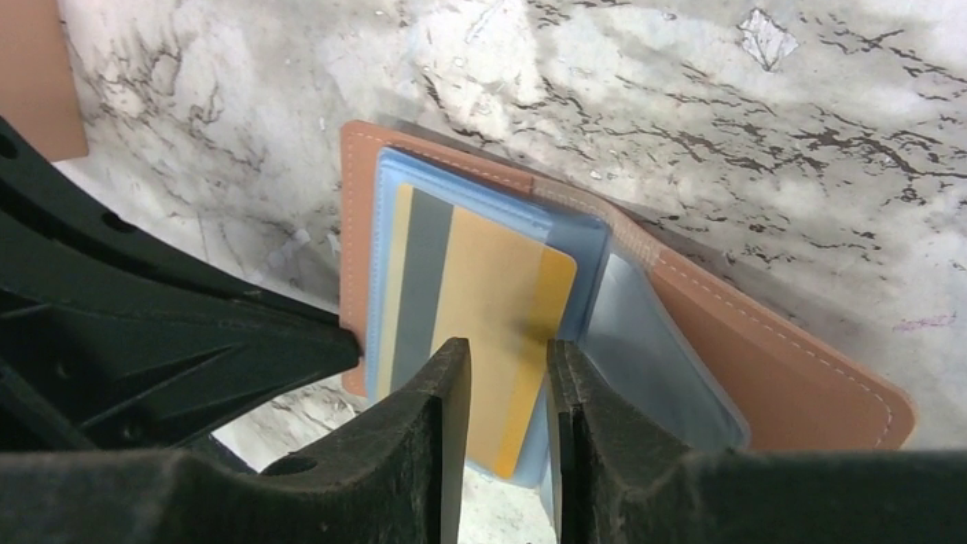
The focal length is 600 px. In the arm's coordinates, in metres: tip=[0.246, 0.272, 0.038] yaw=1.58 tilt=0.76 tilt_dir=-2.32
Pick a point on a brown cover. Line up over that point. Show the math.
Brown cover: at (817, 404)
Going straight down, the gripper lands at: (534, 334)
Offset right in the picture ~ 0.069 m
Offset up in the picture ~ 0.005 m (as if seen from straight overhead; perspective puts the point's pixel below the landing spot)
Picture right, in the arm's axes = (cos(yaw), sin(yaw)) = (cos(1.58), sin(1.58)) = (-0.009, 1.000)
Picture up, in the arm's axes = (-sin(yaw), cos(yaw)) = (-1.000, -0.009)
Move = offset right * picture right + offset up * picture up = 0.069 * (-0.009, 1.000) + 0.005 * (-1.000, -0.009) = (-0.006, 0.069) m
Target = tip + move = (0.246, 0.272) + (-0.006, 0.069) = (0.240, 0.341) m
Length of the move = sqrt((-0.006)**2 + 0.069**2) = 0.069 m
Lined up before the move (within 0.02 m)? 0.069 >= 0.02, so no
